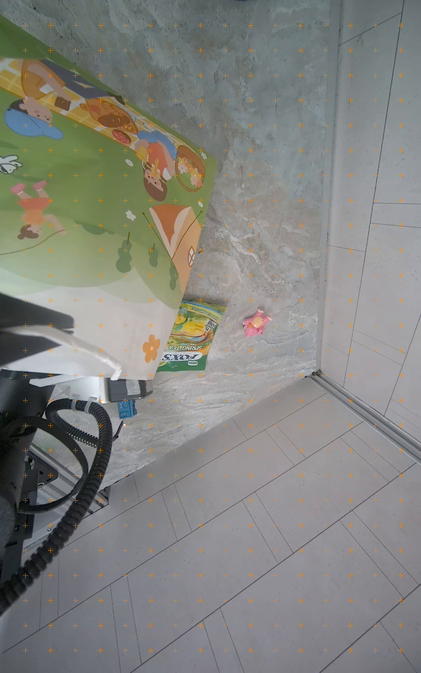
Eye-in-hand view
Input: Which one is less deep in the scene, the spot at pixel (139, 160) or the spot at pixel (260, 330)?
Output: the spot at pixel (139, 160)
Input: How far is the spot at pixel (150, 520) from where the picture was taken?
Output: 60.8 cm
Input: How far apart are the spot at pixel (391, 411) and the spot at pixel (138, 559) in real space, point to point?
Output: 69.3 cm
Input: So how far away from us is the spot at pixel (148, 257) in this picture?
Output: 21.4 cm
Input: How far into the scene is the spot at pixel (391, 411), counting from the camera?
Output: 61.8 cm
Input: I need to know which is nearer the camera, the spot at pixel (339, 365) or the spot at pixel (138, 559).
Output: the spot at pixel (138, 559)
